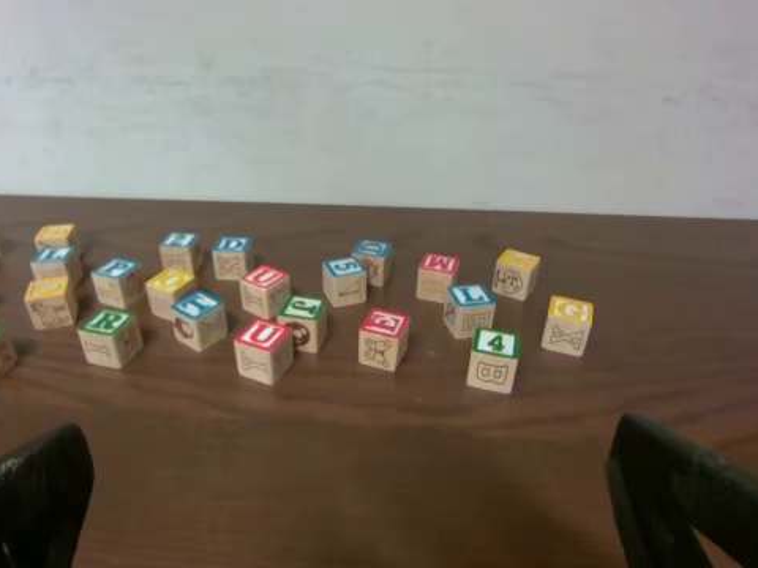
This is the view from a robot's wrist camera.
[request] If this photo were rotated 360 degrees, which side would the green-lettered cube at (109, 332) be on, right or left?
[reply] left
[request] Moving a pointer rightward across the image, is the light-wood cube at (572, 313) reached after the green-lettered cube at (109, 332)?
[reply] yes
